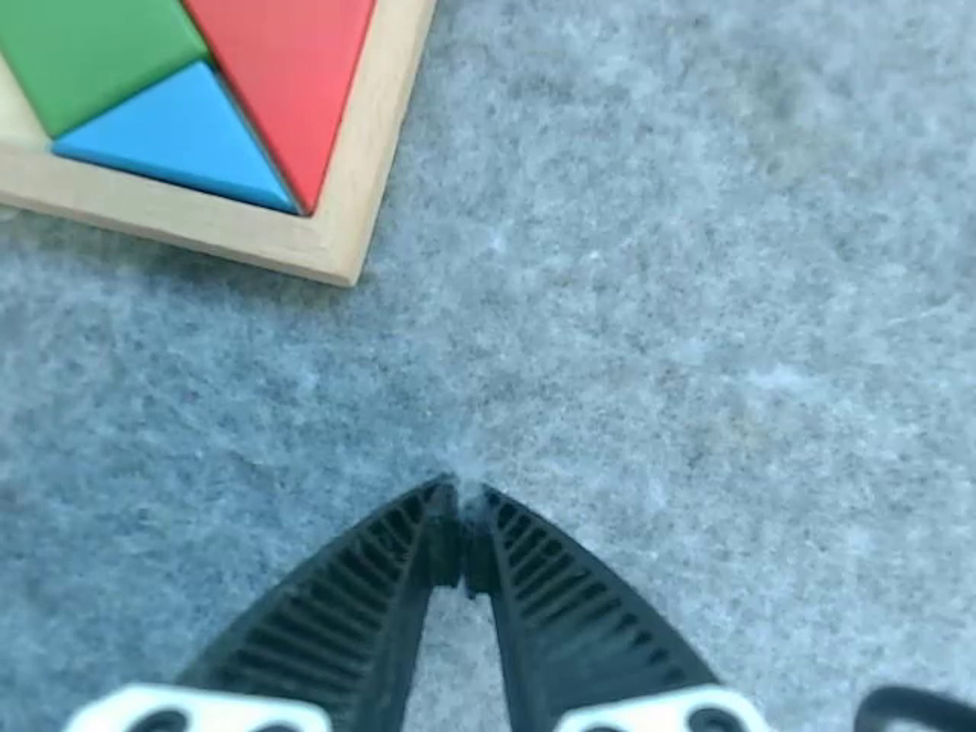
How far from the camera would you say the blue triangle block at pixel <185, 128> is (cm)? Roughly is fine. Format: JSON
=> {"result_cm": 13}
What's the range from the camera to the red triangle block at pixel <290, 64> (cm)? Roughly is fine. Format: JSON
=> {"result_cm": 14}
